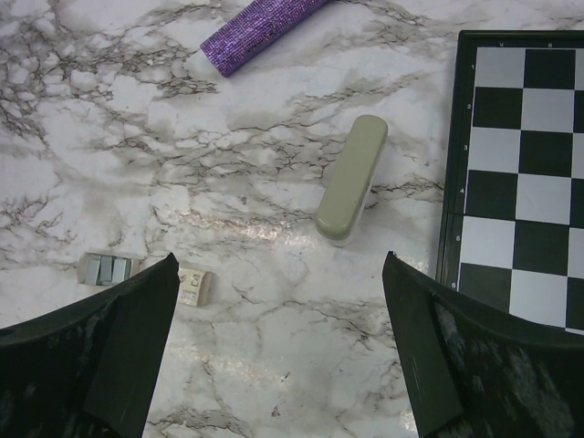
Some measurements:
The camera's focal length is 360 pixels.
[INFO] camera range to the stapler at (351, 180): 26.9 centimetres
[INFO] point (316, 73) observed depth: 34.2 centimetres
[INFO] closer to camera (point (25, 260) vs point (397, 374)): Point (397, 374)
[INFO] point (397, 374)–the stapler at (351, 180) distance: 15.6 centimetres
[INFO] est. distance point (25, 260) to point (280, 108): 30.8 centimetres
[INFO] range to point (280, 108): 34.3 centimetres
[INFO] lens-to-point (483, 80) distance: 28.8 centimetres
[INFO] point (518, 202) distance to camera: 26.5 centimetres
